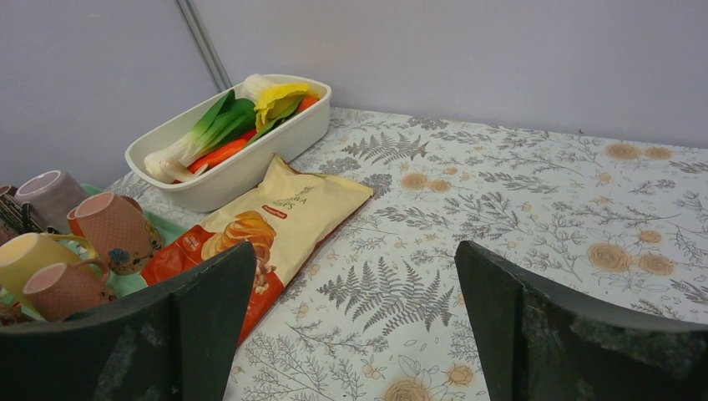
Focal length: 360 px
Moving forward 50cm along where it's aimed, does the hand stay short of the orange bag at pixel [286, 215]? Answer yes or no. no
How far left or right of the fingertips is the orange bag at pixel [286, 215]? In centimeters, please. 9.7cm to the left.
